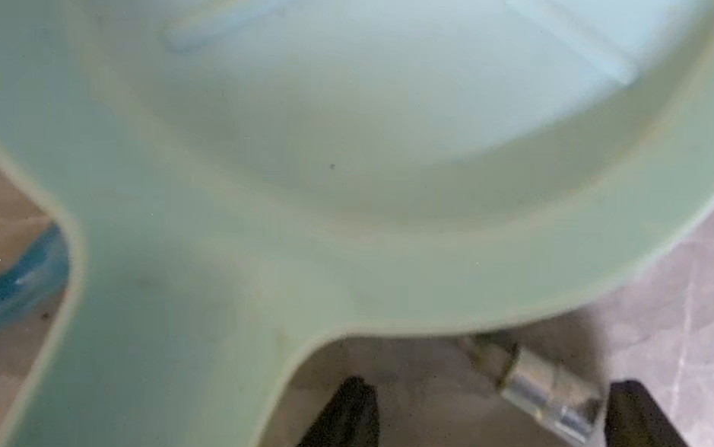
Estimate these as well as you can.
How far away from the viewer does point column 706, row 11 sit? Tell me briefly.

7.9 cm from the camera.

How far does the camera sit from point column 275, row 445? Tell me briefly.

11.2 cm from the camera.

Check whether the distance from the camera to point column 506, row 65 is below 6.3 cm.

No

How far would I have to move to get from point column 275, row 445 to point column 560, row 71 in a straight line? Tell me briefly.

Straight line: 8.6 cm.

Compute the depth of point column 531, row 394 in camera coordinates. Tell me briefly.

10.3 cm.

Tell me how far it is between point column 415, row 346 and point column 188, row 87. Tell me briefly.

Best guess: 6.2 cm.

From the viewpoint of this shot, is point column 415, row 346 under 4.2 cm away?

No

